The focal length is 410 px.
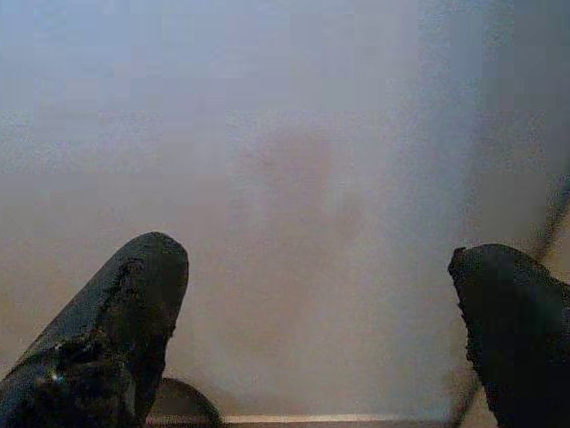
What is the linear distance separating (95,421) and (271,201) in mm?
299

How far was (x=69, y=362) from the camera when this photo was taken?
0.059 metres

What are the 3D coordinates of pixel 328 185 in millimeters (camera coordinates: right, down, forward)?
(37, -24, 341)

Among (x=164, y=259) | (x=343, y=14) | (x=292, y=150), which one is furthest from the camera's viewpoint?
(x=292, y=150)

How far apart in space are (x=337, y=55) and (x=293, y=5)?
0.138 ft

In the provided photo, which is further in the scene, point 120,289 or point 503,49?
point 503,49

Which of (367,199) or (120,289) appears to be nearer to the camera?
(120,289)

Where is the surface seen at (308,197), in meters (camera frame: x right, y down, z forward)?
(0.021, -0.014, 0.352)

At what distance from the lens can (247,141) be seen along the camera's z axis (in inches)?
12.33

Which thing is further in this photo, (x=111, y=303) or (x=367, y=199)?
(x=367, y=199)

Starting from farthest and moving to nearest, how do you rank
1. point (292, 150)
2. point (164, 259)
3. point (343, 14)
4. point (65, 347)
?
point (292, 150), point (343, 14), point (164, 259), point (65, 347)

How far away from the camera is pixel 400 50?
0.260 metres

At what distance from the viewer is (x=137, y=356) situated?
0.070 metres

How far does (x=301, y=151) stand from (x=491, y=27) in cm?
15.0

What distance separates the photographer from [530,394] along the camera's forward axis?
0.231 feet

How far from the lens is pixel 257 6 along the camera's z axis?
0.802 ft

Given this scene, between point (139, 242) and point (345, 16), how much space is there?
0.213 meters

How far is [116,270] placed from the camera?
0.078 m

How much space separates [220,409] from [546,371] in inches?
26.66

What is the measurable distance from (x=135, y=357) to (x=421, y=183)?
30.3 cm

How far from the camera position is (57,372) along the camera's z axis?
0.057 metres

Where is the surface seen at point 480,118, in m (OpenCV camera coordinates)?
(0.141, -0.069, 0.291)

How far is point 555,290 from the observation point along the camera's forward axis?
7.3 cm
